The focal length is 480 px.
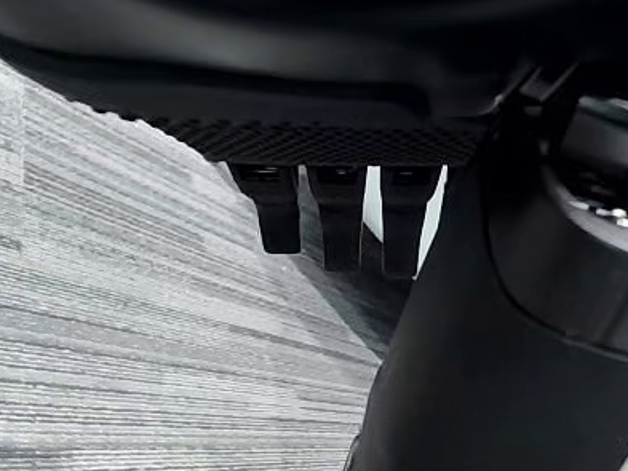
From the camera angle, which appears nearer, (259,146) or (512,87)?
(512,87)

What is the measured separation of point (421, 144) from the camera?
0.07m

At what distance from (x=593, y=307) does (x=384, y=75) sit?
37mm

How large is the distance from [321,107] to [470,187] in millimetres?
23

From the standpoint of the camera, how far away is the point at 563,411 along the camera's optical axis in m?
0.06

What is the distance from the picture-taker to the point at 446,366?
6.9 centimetres

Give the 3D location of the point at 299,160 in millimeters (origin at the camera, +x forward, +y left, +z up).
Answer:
(83, 2, 13)

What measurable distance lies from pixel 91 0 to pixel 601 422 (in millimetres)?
81

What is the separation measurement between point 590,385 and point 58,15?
0.08 meters

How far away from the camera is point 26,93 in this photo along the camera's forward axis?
509mm

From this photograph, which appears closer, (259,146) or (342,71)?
(342,71)

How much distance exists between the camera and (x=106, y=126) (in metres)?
0.58

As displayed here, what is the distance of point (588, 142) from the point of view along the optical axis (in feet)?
0.18

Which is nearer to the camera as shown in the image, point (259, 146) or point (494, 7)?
point (494, 7)

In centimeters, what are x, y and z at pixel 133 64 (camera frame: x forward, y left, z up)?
(5.9, 2.0, 1.9)

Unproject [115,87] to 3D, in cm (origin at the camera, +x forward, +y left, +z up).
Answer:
(6.2, 2.3, 1.8)

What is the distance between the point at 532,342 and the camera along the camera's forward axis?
0.06 meters

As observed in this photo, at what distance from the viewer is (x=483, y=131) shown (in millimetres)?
65

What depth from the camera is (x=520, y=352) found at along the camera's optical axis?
0.06 metres
